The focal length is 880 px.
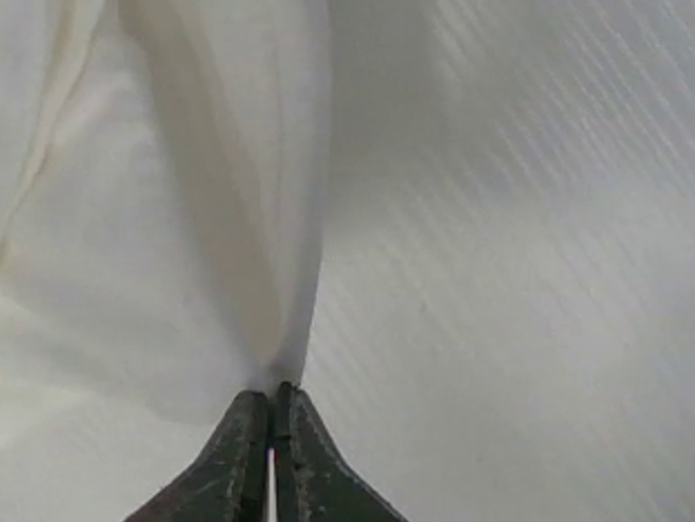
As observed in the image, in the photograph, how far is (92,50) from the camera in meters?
0.207

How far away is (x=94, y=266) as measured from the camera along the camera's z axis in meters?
0.227

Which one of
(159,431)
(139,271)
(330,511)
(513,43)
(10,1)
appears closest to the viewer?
(330,511)

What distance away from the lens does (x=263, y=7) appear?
0.192 m

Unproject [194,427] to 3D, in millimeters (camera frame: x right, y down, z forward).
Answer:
(-43, 47, 244)

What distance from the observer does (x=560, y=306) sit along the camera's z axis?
0.203 metres

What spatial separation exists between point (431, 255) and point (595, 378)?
48 mm

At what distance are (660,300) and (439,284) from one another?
1.92 inches

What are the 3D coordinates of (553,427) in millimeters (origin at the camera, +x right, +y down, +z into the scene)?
(50, 41, 216)

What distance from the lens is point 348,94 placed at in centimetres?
19.5

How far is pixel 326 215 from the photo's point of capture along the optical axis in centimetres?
20.8

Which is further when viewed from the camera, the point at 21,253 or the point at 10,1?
the point at 21,253

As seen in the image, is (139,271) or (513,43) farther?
(139,271)

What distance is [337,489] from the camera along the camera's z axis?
0.097 meters

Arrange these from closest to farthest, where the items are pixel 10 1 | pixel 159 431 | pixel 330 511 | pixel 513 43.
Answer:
pixel 330 511 < pixel 513 43 < pixel 10 1 < pixel 159 431

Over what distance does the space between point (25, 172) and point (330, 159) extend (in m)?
0.082

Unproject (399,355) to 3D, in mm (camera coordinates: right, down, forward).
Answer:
(13, 24, 219)

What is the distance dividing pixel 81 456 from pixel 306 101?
0.136 m

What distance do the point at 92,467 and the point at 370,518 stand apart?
7.66 inches

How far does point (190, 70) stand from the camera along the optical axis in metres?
0.204

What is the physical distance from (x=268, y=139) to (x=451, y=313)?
60mm

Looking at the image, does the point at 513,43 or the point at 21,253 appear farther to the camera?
the point at 21,253

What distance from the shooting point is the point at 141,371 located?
23.7 cm
